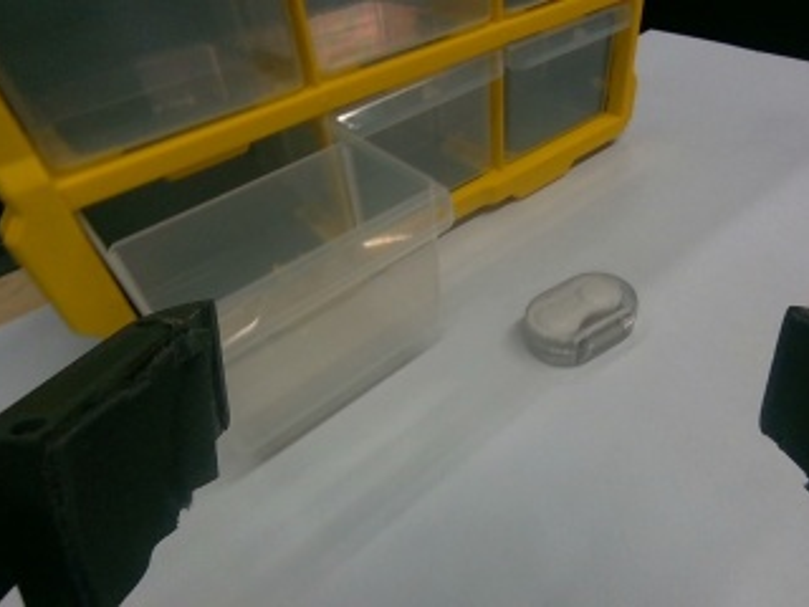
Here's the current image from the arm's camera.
Query: Moving the case at [582, 317] toward the drawer at [286, 271]: is that a move to the left or to the right in this view?
Result: left
Query: In the robot's view, is the case at [582, 317] wider than 60 millimeters? Return a boolean.
Result: false
Query: hey, quick one: if someone slid the case at [582, 317] over to the drawer at [286, 271], would it be getting closer to the camera or farther from it?
Result: closer
